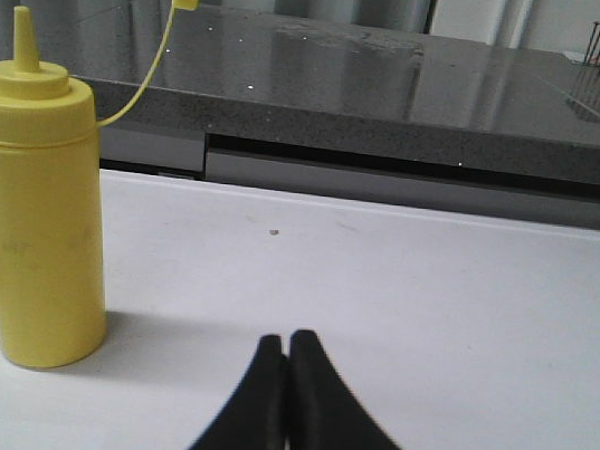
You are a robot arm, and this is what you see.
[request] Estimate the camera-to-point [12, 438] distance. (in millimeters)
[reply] 286 mm
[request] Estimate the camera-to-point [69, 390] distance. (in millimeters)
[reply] 318 mm
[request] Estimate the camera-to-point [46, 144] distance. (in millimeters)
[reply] 267 mm
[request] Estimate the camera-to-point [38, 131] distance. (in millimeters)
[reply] 262 mm
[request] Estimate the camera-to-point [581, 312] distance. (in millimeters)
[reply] 467 mm
